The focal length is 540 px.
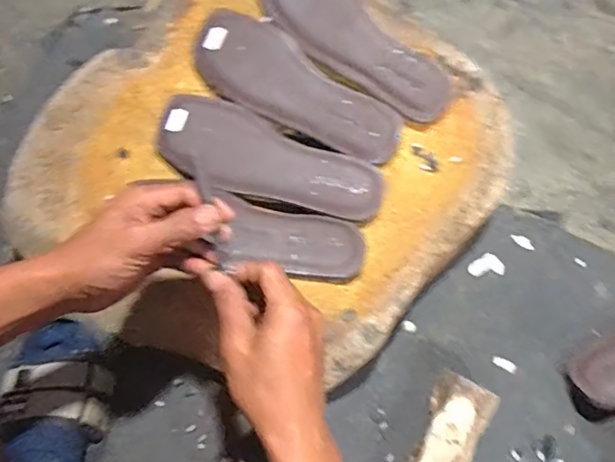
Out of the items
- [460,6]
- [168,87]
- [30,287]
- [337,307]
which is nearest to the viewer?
[30,287]

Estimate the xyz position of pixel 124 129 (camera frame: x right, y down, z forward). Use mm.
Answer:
(-198, -111, 591)

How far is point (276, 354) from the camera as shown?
374 millimetres

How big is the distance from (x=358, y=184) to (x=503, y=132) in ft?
0.528

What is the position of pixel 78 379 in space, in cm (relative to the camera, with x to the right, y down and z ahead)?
(-22.9, 14.8, 55.4)

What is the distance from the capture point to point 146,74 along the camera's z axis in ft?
1.974

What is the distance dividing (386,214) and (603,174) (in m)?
0.305

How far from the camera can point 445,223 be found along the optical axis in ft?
1.874

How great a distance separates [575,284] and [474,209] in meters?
0.168

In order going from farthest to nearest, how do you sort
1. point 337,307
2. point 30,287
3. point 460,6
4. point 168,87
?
1. point 460,6
2. point 168,87
3. point 337,307
4. point 30,287

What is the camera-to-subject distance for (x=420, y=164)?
58.5 centimetres

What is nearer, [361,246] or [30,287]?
[30,287]

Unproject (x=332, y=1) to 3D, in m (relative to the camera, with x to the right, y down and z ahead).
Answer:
(0.027, -0.245, 0.573)

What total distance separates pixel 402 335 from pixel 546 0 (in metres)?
0.482

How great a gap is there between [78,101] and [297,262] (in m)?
0.293

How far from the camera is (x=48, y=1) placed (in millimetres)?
732

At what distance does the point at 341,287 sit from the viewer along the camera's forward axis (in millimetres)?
554

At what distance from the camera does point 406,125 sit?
1.941 ft

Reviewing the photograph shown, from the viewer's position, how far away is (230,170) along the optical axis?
579 mm

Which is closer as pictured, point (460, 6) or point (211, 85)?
point (211, 85)

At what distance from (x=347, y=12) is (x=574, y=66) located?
336 millimetres

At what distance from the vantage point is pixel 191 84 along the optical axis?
2.003ft

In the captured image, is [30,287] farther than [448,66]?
No
